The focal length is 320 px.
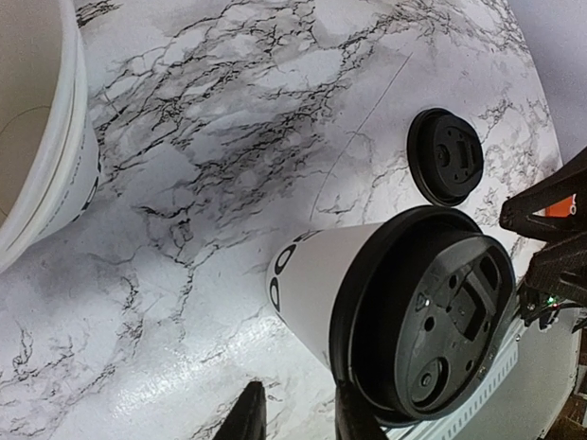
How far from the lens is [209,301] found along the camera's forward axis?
18.2 cm

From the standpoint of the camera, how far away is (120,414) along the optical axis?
0.155 metres

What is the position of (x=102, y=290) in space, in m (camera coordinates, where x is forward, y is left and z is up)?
(0.156, 0.108, -0.039)

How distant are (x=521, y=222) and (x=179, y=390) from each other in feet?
0.706

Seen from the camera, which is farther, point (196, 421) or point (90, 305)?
point (196, 421)

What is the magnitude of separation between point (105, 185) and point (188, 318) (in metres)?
0.090

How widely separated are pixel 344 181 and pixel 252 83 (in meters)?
0.091

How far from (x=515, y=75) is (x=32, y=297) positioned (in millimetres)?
559

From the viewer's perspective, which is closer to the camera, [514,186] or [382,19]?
[382,19]

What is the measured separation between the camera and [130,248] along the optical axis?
0.534ft

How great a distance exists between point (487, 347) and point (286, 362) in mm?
135

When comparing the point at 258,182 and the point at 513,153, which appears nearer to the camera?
the point at 258,182

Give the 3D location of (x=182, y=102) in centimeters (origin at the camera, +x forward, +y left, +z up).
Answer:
(17.4, 6.6, 7.0)

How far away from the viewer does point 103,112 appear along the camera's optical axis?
0.508 feet

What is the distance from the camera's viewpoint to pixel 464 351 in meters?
0.098

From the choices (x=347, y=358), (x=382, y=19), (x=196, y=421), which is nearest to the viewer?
(x=347, y=358)

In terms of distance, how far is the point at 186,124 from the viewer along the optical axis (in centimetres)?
17.6

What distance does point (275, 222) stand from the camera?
199mm

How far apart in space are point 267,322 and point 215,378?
50 mm

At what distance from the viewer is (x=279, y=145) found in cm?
20.0

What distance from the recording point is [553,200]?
4.61 inches

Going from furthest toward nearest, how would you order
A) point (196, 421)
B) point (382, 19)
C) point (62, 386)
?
point (382, 19) → point (196, 421) → point (62, 386)

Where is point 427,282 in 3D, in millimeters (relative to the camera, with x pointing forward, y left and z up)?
(86, -39, -18)
